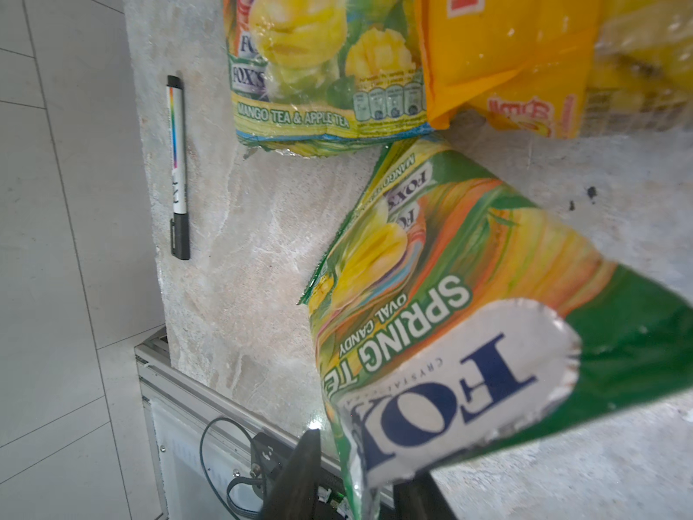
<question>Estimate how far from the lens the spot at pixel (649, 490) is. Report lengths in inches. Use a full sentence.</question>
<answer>The depth of the spot at pixel (649, 490) is 5.3 in.</answer>
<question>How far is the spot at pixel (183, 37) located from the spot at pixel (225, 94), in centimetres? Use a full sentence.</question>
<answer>Taking depth into account, the spot at pixel (183, 37) and the spot at pixel (225, 94) are 5.9 cm apart.</answer>
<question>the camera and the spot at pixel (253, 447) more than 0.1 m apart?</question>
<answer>yes</answer>
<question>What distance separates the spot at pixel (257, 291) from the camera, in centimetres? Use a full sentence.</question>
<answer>The spot at pixel (257, 291) lies at roughly 25.4 cm from the camera.</answer>
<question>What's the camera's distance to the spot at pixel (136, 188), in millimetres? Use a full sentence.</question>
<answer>The spot at pixel (136, 188) lies at roughly 333 mm from the camera.</answer>
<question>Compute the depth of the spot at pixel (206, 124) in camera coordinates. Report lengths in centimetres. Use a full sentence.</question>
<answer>Seen from the camera, the spot at pixel (206, 124) lies at a depth of 24.4 cm.</answer>
